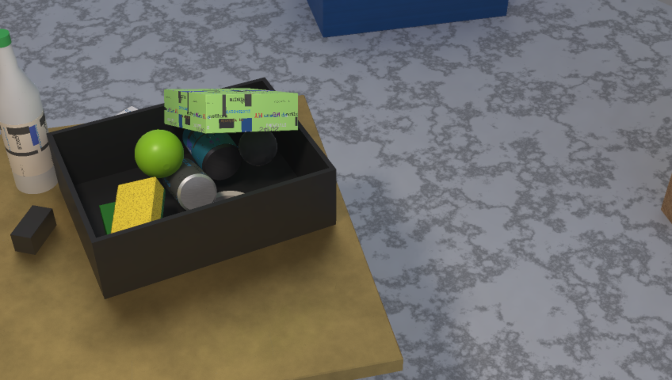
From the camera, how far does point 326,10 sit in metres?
3.19

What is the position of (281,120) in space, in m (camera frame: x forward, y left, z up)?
(1.505, 0.088, 0.112)

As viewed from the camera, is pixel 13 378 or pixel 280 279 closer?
pixel 13 378

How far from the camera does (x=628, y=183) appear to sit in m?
2.66

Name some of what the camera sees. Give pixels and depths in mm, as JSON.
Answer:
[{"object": "box", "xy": [231, 110], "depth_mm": 1461}, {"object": "block", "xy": [33, 229], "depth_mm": 1511}]

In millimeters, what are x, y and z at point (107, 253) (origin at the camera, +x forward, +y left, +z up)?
(1394, 342, -95)

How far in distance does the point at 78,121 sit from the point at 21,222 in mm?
1405

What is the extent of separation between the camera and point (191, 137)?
163.0cm

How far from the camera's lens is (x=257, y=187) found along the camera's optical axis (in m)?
1.65

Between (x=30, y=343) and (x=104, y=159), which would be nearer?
(x=30, y=343)

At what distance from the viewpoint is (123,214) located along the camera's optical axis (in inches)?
57.73

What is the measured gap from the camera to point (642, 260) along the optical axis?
7.938 ft

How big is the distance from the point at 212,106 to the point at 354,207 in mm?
1167

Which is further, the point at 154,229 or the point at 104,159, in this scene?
the point at 104,159

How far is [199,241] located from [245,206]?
0.300ft

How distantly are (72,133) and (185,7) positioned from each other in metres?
1.93

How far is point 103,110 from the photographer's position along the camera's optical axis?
292.2 cm

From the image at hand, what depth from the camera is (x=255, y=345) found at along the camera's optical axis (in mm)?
1377
